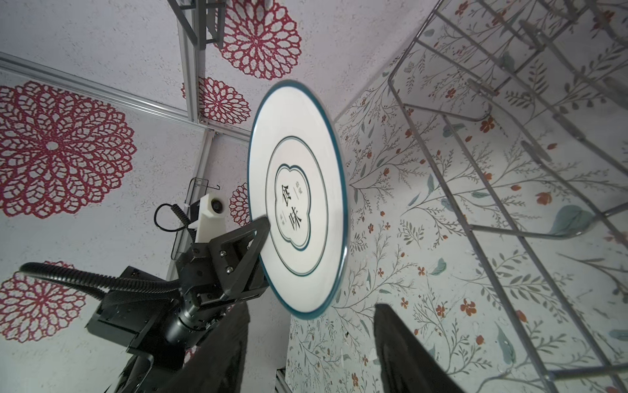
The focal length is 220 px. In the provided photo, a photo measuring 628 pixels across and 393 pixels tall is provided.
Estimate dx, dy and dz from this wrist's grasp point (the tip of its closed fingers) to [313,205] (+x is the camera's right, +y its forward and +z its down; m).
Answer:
(0.003, 0.083, -0.040)

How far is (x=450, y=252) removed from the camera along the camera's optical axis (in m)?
0.278

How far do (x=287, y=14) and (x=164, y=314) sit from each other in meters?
0.533

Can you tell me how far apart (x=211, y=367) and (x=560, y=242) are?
0.914ft

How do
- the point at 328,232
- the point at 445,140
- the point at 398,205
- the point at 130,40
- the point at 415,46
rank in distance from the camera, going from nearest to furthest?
the point at 328,232, the point at 445,140, the point at 398,205, the point at 415,46, the point at 130,40

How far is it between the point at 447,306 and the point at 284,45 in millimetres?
562

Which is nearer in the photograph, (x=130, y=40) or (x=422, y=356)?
(x=422, y=356)

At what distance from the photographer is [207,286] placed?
23.9 cm

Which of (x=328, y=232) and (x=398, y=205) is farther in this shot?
(x=398, y=205)

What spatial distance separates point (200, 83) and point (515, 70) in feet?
2.303

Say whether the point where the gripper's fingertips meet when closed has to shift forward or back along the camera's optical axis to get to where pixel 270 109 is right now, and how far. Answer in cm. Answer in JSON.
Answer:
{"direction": "forward", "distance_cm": 10.8}

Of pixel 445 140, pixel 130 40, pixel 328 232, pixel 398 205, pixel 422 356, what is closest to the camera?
pixel 422 356

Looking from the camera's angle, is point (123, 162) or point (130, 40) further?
point (123, 162)

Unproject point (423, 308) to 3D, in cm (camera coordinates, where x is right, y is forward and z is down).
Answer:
(15.1, 29.6, 14.7)

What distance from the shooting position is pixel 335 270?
147mm

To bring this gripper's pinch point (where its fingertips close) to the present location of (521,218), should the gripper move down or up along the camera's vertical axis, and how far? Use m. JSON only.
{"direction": "up", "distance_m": 0.025}

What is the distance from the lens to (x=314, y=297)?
0.168 m

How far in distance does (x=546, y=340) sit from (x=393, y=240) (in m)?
0.196

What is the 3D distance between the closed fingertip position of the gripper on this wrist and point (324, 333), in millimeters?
486

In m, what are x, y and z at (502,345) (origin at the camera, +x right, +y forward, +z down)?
(0.186, 0.214, 0.140)

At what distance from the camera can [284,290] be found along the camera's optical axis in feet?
0.679

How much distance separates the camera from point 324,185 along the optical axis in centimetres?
16.0

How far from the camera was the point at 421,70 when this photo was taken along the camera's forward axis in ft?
1.264

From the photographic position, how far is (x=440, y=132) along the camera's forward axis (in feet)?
1.069

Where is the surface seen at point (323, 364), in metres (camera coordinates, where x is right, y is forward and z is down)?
(0.025, 0.485, 0.357)

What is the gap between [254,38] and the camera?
50.5 cm

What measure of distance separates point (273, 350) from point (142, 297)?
0.616 metres
